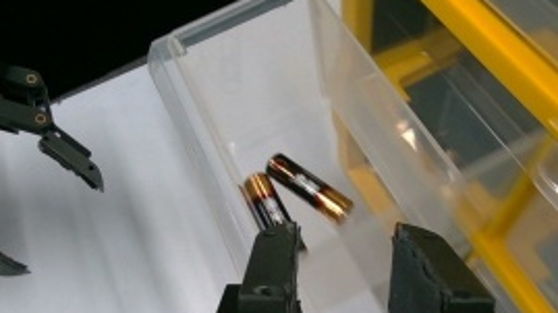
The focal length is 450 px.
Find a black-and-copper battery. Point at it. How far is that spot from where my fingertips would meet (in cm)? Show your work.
Where the fingertips would meet: pixel (336, 252), depth ~ 11.2 cm
Black-and-copper battery: pixel (293, 177), depth ~ 23.2 cm
Ahead = object depth - fingertip depth = 23.2 - 11.2 = 12.0 cm
Right of the fingertips ~ -1.2 cm
Down from the fingertips ~ -3.1 cm
Distance = sqrt(ahead**2 + right**2 + down**2) = sqrt(12.0**2 + (-1.2)**2 + (-3.1)**2) = 12.5 cm
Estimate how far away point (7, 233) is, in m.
0.389
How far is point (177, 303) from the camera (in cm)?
34.8
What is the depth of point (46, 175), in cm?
41.3
